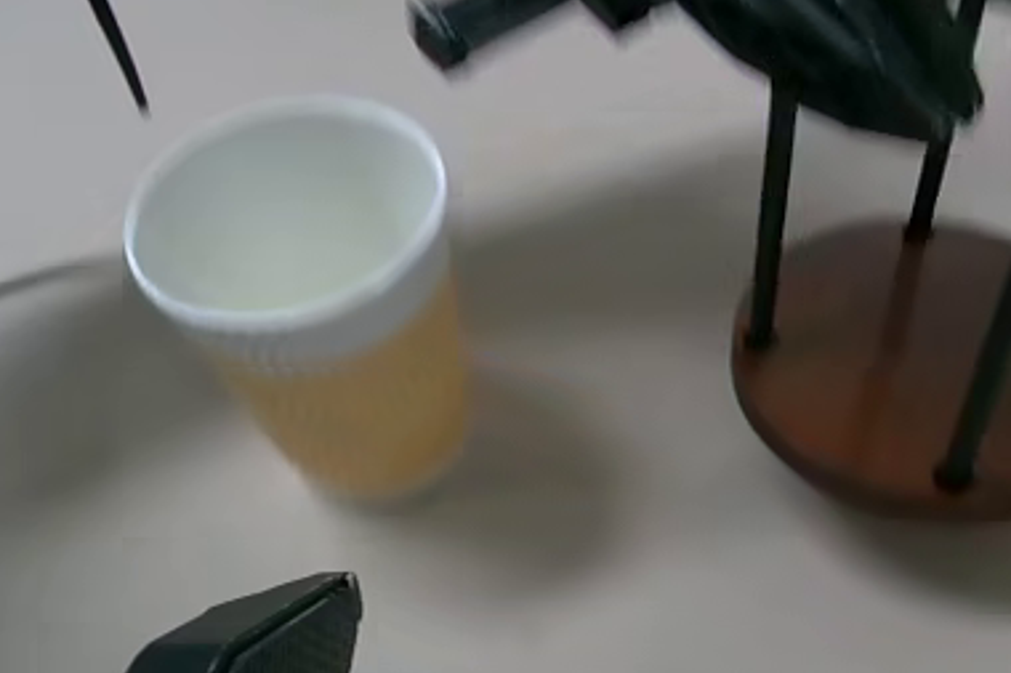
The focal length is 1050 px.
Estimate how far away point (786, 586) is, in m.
0.271
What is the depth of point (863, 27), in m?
0.172
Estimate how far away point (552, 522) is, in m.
0.284
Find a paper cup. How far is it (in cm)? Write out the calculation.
Location: (288, 230)
Edges: (273, 105), (315, 480)
Span in pixels = sqrt((315 - 273)^2 + (480 - 105)^2) = 377 px
Physical span ≈ 9.4 cm
Distance from the camera = focal length * physical span / span in pixels = 1050 * 9.4 / 377 = 26.2 cm
